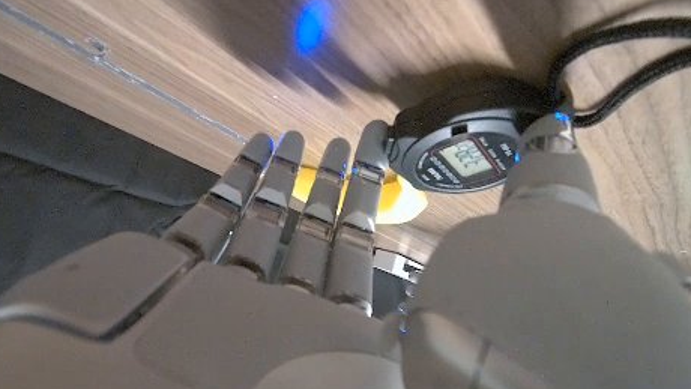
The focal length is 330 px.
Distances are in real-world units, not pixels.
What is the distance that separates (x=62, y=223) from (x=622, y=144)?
0.57 m

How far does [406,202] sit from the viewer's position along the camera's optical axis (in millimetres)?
277

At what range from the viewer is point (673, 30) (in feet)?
0.33

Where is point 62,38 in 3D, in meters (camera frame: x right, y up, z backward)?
(-0.202, 0.102, -0.227)

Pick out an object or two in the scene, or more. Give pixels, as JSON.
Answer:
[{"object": "grey display", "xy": [466, 159]}]

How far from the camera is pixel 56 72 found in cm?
30.4

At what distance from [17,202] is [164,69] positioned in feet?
1.12

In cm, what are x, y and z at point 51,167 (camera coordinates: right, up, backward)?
(-38.5, 3.3, -41.1)

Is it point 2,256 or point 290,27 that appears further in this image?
point 2,256

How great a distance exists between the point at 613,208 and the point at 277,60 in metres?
0.22

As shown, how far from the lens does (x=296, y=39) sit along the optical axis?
0.15 m

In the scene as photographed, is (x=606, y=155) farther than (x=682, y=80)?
Yes

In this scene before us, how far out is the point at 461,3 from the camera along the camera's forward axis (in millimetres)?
112

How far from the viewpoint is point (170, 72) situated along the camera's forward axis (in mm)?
226

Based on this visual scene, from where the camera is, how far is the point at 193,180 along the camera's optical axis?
52.9 cm

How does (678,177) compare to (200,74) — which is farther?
(200,74)

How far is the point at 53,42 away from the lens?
0.24m

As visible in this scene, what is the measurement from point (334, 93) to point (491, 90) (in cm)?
8.7
